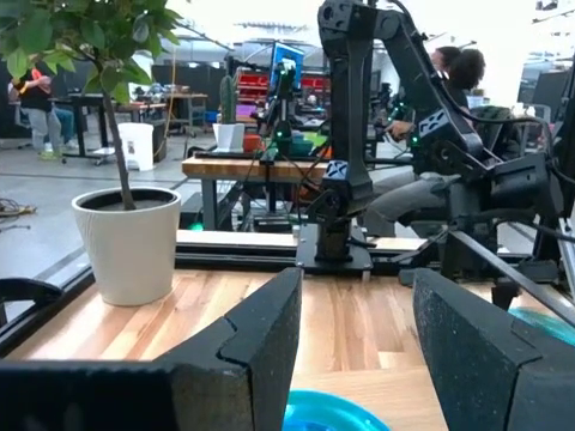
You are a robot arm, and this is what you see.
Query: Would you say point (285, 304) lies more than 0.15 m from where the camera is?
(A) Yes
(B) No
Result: B
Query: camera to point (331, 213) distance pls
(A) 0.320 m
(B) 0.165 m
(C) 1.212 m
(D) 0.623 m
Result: D
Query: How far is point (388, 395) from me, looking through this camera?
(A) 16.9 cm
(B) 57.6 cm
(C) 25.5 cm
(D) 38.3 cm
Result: D
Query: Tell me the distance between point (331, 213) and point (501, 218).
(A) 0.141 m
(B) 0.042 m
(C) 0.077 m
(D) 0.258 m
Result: D
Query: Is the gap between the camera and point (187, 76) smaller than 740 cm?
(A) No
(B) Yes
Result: B
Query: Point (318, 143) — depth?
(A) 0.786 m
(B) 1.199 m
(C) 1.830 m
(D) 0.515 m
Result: C
